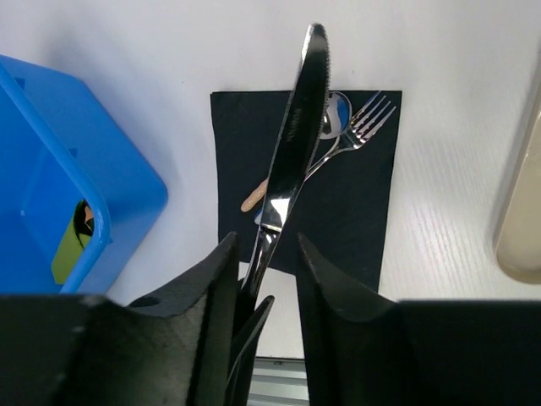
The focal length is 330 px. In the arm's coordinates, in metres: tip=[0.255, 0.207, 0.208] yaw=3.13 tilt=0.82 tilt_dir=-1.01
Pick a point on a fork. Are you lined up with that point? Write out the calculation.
Fork: pixel (365, 124)
Going straight down, the gripper lands at: (269, 240)
Offset right in the picture ≈ -0.008 m (as if seen from straight overhead; perspective puts the point's pixel right of the landing spot)
Offset up in the picture ≈ 0.056 m
Picture right, in the arm's axes = (cos(yaw), sin(yaw)) = (cos(3.13), sin(3.13)) = (-1.000, 0.012)
Picture up, in the arm's axes = (-sin(yaw), cos(yaw)) = (-0.012, -1.000)
Move = offset right * picture right + offset up * picture up = -0.008 * (-1.000, 0.012) + 0.056 * (-0.012, -1.000) = (0.007, -0.056) m
Target = tip + move = (0.255, 0.207) + (0.007, -0.056) = (0.262, 0.151) m
Length of the move = sqrt(0.007^2 + (-0.056)^2) = 0.056 m
Lined up (within 0.02 m)? 0.056 >= 0.02, so no
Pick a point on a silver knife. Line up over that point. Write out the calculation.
Silver knife: pixel (303, 118)
Going straight down, the gripper lands at: (269, 240)
Offset right in the picture ≈ 0.014 m
Offset up in the picture ≈ 0.054 m
Picture right, in the arm's axes = (cos(yaw), sin(yaw)) = (cos(3.13), sin(3.13)) = (-1.000, 0.012)
Picture up, in the arm's axes = (-sin(yaw), cos(yaw)) = (-0.012, -1.000)
Move = offset right * picture right + offset up * picture up = 0.014 * (-1.000, 0.012) + 0.054 * (-0.012, -1.000) = (-0.015, -0.054) m
Target = tip + move = (0.255, 0.207) + (-0.015, -0.054) = (0.240, 0.153) m
Length of the move = sqrt((-0.015)^2 + (-0.054)^2) = 0.056 m
Already lined up (within 0.02 m)? 0.056 >= 0.02, so no
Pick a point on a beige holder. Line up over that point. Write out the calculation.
Beige holder: pixel (519, 238)
Going straight down, the gripper lands at: (269, 240)
Offset right in the picture ≈ 0.120 m
Offset up in the picture ≈ -0.034 m
Picture right, in the arm's axes = (cos(yaw), sin(yaw)) = (cos(3.13), sin(3.13)) = (-1.000, 0.012)
Picture up, in the arm's axes = (-sin(yaw), cos(yaw)) = (-0.012, -1.000)
Move = offset right * picture right + offset up * picture up = 0.120 * (-1.000, 0.012) + (-0.034) * (-0.012, -1.000) = (-0.120, 0.035) m
Target = tip + move = (0.255, 0.207) + (-0.120, 0.035) = (0.135, 0.242) m
Length of the move = sqrt((-0.120)^2 + 0.035^2) = 0.125 m
Already lined up (within 0.02 m)? 0.125 >= 0.02, so no
